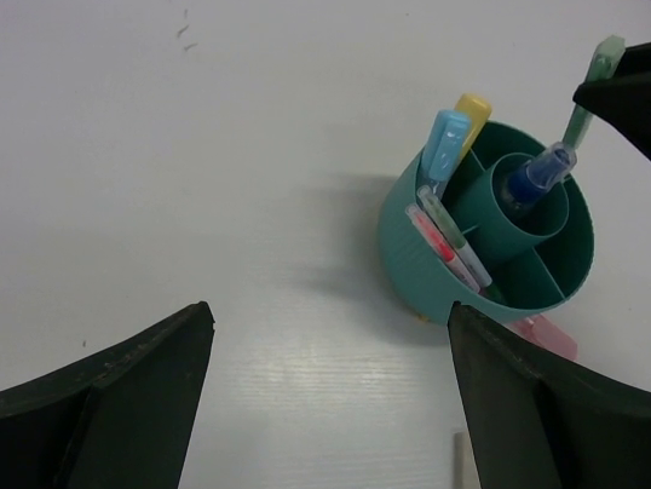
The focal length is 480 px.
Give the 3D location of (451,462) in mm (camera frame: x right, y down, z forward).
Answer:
(94, 163, 343)

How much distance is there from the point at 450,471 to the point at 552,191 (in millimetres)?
215

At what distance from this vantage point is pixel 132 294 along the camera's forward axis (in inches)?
12.98

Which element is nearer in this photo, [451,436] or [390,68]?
[451,436]

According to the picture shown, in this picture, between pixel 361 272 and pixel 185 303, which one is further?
pixel 361 272

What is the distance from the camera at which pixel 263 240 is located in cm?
36.9

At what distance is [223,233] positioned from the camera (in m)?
0.363

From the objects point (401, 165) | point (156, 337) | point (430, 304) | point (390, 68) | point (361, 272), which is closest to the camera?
point (156, 337)

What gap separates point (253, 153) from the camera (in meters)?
0.395

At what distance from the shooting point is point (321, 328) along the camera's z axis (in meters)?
0.355

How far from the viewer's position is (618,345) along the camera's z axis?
0.423 meters

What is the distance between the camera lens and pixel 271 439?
318 millimetres

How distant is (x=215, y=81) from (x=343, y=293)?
0.688ft

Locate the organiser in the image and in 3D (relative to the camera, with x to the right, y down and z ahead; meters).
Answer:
(491,224), at (0.107, -0.013, 0.301)

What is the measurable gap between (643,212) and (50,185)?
1.838 feet

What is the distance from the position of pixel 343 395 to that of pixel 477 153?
0.215 meters

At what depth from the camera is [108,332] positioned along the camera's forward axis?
0.317 metres

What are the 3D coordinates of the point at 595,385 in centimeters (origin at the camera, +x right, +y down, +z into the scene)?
(4.7, 2.4, 7.9)
